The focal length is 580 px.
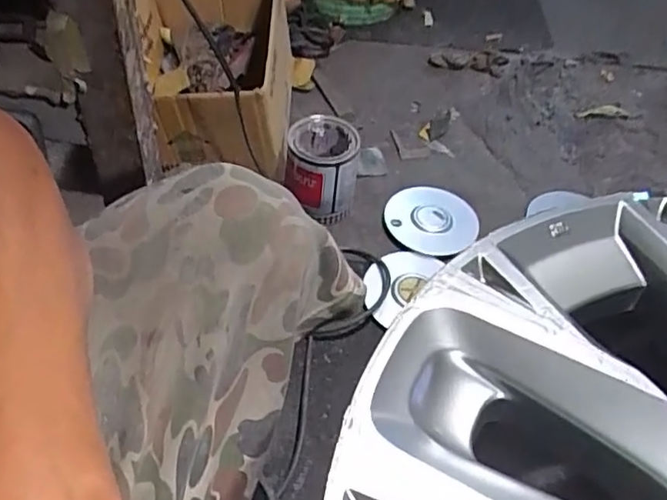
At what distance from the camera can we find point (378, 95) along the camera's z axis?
41.45 inches

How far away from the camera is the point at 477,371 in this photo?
0.349 metres

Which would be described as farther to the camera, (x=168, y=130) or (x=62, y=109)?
(x=168, y=130)

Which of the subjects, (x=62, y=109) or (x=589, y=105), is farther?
(x=589, y=105)

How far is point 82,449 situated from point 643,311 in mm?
436

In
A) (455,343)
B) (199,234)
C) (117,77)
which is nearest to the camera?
(199,234)

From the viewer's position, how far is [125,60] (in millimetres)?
496

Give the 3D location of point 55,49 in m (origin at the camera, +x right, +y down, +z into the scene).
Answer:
(-0.234, -0.168, 0.479)

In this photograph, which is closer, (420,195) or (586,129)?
(420,195)

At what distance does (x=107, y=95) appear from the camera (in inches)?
20.11

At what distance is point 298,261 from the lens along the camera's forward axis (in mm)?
321

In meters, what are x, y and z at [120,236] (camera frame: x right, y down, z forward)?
(-0.114, -0.007, 0.307)

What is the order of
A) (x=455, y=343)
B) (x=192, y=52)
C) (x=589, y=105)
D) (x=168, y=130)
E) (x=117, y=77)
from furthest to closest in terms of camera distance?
(x=589, y=105) → (x=192, y=52) → (x=168, y=130) → (x=117, y=77) → (x=455, y=343)

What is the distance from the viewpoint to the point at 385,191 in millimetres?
920

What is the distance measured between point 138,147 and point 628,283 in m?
0.434

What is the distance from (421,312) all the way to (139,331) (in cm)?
16.6

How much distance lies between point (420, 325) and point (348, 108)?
2.471 ft

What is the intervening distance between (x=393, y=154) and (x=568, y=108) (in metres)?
0.371

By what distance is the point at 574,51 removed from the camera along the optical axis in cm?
124.4

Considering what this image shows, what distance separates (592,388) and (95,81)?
450mm

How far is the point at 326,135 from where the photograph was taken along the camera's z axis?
2.827 feet

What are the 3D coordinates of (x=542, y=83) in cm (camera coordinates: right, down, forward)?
(40.0, -32.0, 114.0)

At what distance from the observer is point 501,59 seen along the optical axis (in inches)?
44.88
